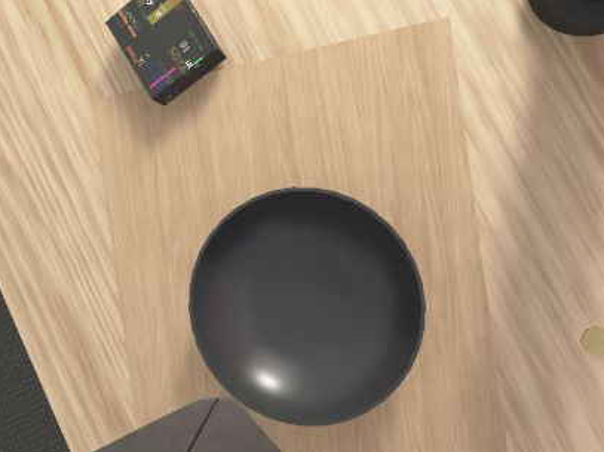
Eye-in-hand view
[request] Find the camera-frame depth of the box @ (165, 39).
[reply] Approx. 39.0 centimeters
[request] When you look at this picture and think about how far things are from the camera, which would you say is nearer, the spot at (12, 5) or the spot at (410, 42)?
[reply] The spot at (410, 42)
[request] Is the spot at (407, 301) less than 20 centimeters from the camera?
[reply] No
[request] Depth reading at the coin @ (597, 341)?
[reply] Approx. 35.1 centimeters
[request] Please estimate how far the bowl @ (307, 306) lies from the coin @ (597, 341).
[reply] Approx. 22.2 centimeters
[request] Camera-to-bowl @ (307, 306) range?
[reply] Approx. 38.9 centimeters
